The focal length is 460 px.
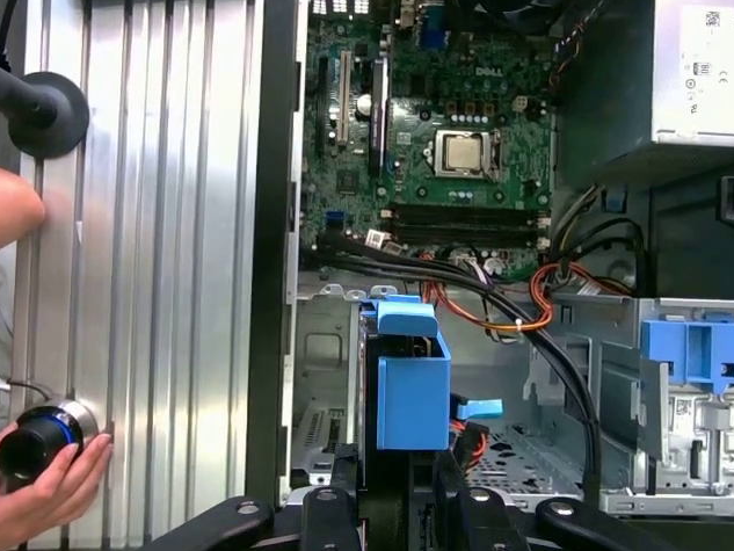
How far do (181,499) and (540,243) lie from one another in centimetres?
42.6

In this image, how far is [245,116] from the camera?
0.453 m

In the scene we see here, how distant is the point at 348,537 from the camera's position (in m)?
0.088

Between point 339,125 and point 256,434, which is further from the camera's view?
point 339,125

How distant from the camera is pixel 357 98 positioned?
435 mm

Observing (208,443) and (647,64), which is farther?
(208,443)

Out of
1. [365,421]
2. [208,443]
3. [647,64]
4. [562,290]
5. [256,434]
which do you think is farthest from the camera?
[208,443]

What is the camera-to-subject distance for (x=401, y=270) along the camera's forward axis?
1.204 ft

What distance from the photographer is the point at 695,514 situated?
0.293m

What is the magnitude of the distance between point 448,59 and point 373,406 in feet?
1.327

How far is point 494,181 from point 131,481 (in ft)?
1.505

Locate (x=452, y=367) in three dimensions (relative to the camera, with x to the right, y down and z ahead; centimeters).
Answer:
(8.5, 9.1, 45.4)

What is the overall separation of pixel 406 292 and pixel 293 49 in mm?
205

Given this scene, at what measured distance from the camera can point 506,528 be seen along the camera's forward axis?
0.300 ft

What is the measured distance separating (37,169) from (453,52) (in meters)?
0.423

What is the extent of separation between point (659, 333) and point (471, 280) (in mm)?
138

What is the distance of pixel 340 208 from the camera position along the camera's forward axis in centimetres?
43.5

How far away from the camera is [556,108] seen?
17.81 inches

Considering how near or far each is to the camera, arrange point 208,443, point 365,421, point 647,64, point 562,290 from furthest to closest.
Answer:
point 208,443 > point 562,290 > point 647,64 > point 365,421

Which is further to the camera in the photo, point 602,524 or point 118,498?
point 118,498

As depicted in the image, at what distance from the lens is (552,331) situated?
0.416 meters

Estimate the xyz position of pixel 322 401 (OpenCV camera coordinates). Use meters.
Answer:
(-0.043, 0.123, 0.444)

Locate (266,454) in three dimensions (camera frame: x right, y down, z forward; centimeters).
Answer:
(-6.1, 10.8, 27.5)
